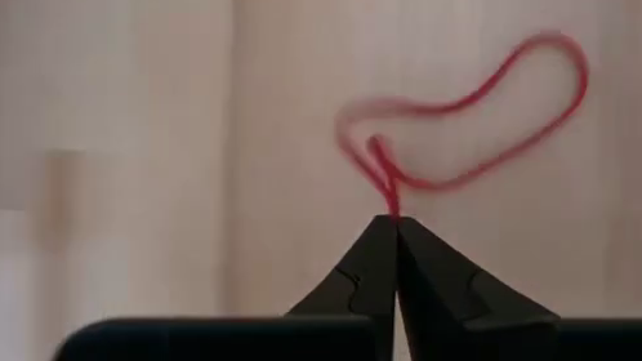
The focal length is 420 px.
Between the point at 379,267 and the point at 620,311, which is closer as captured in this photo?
the point at 379,267

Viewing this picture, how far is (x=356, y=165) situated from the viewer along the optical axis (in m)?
0.143

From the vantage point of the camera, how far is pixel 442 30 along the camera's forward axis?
0.133m

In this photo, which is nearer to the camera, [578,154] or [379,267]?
[379,267]

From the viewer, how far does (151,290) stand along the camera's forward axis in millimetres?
171

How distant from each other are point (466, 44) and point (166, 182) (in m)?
0.122

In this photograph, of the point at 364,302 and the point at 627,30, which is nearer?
the point at 364,302

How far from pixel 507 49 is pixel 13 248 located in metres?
0.217

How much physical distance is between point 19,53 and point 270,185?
134 mm

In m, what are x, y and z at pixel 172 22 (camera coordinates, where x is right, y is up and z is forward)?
(-0.058, 0.062, 0.167)

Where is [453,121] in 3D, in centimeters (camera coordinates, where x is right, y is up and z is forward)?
(4.3, 1.9, 13.2)

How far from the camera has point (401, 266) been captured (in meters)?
0.087

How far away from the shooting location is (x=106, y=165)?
17.8cm

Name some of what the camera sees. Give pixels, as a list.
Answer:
- red rubber band (477, 124)

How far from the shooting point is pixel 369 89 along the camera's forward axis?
14.1cm

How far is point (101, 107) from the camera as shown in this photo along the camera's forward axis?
17.9 cm

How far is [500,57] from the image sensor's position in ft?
0.416

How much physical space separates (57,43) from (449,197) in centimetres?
17.5
